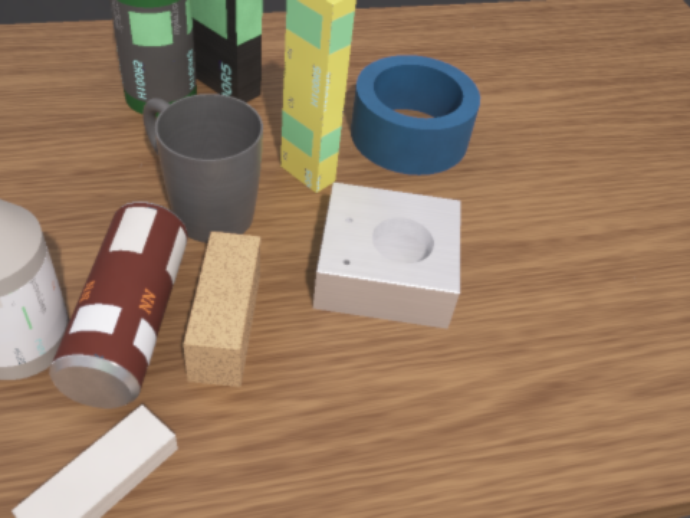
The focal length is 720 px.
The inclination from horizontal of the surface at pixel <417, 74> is 90 deg.
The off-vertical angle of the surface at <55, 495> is 90 deg.
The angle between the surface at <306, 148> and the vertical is 0 deg.
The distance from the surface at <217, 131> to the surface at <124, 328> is 7 inches.
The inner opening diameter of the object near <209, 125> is 3 inches.
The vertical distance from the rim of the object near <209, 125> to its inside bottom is 3 inches.
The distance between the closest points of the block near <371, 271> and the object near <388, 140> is 3 inches.
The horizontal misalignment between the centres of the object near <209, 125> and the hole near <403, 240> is 6 inches.
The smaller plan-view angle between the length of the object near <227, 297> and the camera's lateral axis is 87 deg.
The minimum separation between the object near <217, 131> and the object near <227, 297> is 1 inch.
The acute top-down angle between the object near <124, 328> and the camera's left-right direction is 85 deg.
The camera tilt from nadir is 42 deg.
